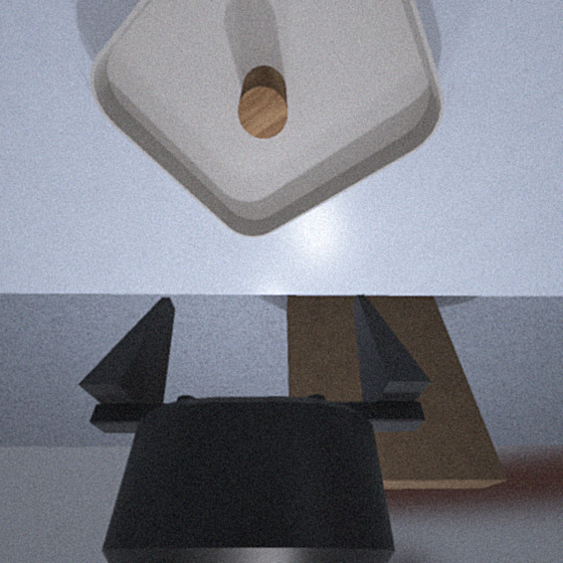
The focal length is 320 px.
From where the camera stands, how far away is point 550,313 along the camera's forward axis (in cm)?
189.1

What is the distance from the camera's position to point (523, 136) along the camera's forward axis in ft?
1.008

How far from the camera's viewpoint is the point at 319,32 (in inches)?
9.53

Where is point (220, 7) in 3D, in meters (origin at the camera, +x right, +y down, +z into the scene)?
(-0.044, -0.198, 0.230)

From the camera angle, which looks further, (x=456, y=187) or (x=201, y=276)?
(x=201, y=276)

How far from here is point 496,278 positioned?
469mm

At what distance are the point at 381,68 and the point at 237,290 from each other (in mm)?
326

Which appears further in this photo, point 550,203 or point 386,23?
point 550,203

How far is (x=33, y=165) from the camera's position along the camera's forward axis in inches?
12.83

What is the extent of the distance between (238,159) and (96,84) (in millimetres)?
128

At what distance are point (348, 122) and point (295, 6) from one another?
0.096 metres

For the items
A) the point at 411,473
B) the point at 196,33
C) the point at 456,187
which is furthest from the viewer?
the point at 411,473

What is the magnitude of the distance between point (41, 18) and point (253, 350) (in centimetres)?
208.3

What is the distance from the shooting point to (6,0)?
229 millimetres

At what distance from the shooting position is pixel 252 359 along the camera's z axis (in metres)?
2.311

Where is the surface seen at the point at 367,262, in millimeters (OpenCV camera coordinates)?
(119, -26, 440)

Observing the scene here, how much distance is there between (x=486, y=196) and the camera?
1.179ft
